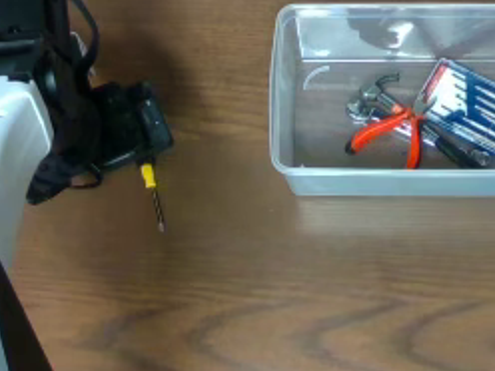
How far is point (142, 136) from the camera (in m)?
0.79
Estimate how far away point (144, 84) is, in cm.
82.4
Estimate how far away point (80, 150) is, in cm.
75.0
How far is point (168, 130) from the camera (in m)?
0.81
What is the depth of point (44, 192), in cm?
81.6
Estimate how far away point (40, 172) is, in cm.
79.1
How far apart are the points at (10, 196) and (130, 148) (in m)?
0.24
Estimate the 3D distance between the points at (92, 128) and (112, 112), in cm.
5.0
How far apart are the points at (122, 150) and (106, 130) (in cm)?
2.2
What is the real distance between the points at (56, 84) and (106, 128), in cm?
15.2
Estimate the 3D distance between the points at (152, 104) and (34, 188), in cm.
13.0
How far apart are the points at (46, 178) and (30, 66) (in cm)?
20.8
